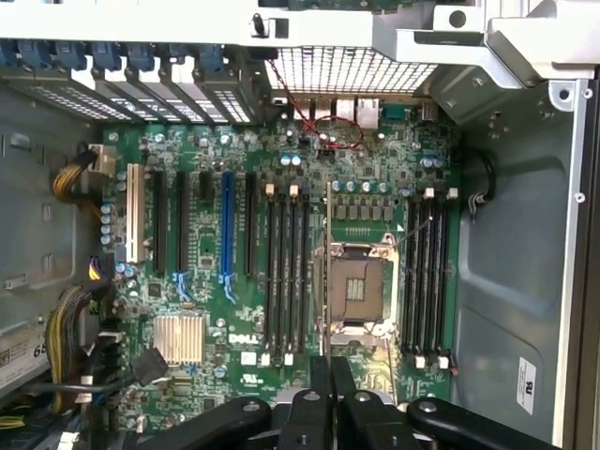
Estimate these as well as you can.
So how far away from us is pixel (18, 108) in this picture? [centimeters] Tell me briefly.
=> In this image, the depth of pixel (18, 108) is roughly 24.3 centimeters.
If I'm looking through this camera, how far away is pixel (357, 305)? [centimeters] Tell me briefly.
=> The z-distance from the camera to pixel (357, 305) is 33.4 centimeters.
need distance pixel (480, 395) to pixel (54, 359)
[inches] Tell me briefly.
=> The distance separating pixel (480, 395) and pixel (54, 359) is roughly 12.5 inches.
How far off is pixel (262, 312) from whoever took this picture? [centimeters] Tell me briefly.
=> In this image, the depth of pixel (262, 312) is roughly 33.7 centimeters.
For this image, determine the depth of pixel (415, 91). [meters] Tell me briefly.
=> From where the picture was taken, pixel (415, 91) is about 0.286 meters away.
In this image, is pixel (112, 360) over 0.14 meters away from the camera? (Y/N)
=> Y
